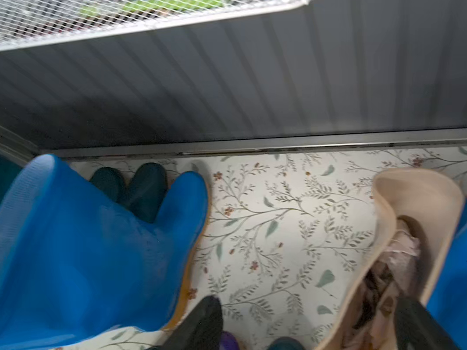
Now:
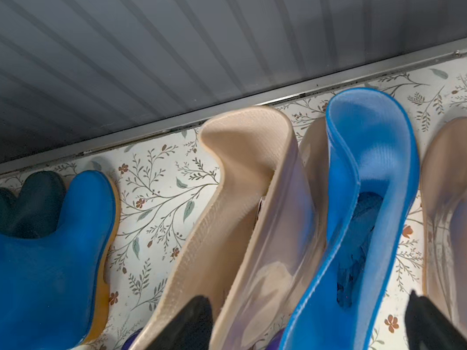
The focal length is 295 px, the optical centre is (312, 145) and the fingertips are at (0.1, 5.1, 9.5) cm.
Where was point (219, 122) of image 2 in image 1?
[390, 175]
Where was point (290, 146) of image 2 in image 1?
[459, 213]
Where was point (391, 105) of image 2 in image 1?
out of view
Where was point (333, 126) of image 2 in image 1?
out of view
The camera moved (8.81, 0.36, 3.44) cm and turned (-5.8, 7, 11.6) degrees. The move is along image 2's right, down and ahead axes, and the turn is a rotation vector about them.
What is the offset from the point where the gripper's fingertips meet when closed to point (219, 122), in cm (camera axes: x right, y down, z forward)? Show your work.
In image 1: (390, 175)
Lens distortion: small
Corrected for the turn = (390, 175) rotated by (5.8, -7, -11.6) degrees = (354, 133)
Disparity in x = 354 − 219 = 135 px
Pixels from centre = 354 − 312 = 42 px
Depth = (focal length × move right − pixels from centre × move ahead) ÷ disparity = (295 × 8.81 − 42 × 3.44) ÷ 135 = (2598.95 − 144.48) ÷ 135 = 2454.47 ÷ 135 = 18.2 cm
Right of the camera = (x − centre x) × depth ÷ focal length = (219 − 312) × 18.2 ÷ 295 = -5.7 cm
Down from the camera = (y − centre y) × depth ÷ focal length = (122 − 145) × 18.2 ÷ 295 = -1.4 cm
From the fingertips = (right, down, depth) − fingertips = (-5.7, -1.4, 18.2) − (0.1, 5.1, 9.5) = (-5.8, -6.5, 8.7) cm
Would closing now pinch that exact spot? no
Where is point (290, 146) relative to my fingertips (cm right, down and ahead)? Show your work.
In image 1: (459, 213)
Lens distortion: small
Corrected for the turn = (459, 213) rotated by (5.8, -7, -11.6) degrees = (422, 154)
Disparity in x = 422 − 290 = 132 px
Pixels from centre = 422 − 312 = 110 px
Depth = (focal length × move right − pixels from centre × move ahead) ÷ disparity = (295 × 8.81 − 110 × 3.44) ÷ 132 = (2598.95 − 378.4) ÷ 132 = 2220.55 ÷ 132 = 16.8 cm
Right of the camera = (x − centre x) × depth ÷ focal length = (290 − 312) × 16.8 ÷ 295 = -1.3 cm
Down from the camera = (y − centre y) × depth ÷ focal length = (146 − 145) × 16.8 ÷ 295 = 0.1 cm
From the fingertips = (right, down, depth) − fingertips = (-1.3, 0.1, 16.8) − (0.1, 5.1, 9.5) = (-1.4, -5.0, 7.3) cm
Would closing now pinch that exact spot? no
